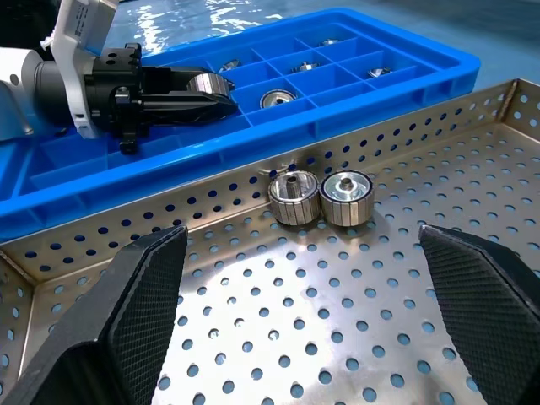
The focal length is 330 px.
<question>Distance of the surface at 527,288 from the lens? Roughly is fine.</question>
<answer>6 cm.</answer>
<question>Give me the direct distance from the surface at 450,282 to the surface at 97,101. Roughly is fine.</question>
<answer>24 cm.</answer>
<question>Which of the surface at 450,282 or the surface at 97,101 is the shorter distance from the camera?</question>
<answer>The surface at 450,282.</answer>
